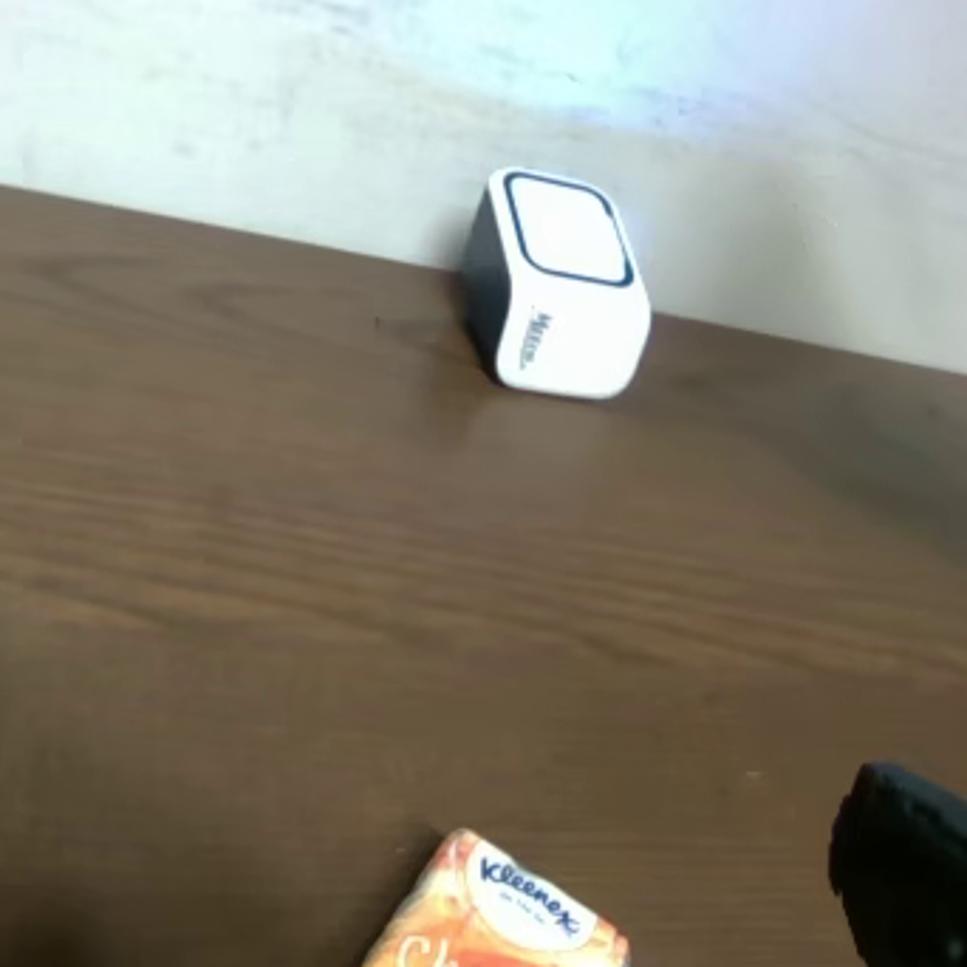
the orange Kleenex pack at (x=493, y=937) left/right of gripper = right
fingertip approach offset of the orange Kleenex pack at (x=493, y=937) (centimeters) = 8.5
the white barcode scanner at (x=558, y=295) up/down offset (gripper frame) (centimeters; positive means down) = 4.8
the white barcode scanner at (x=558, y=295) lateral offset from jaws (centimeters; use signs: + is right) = 8.8
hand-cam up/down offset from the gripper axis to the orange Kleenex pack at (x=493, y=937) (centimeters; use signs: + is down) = 12.8
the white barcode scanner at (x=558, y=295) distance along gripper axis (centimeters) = 41.0
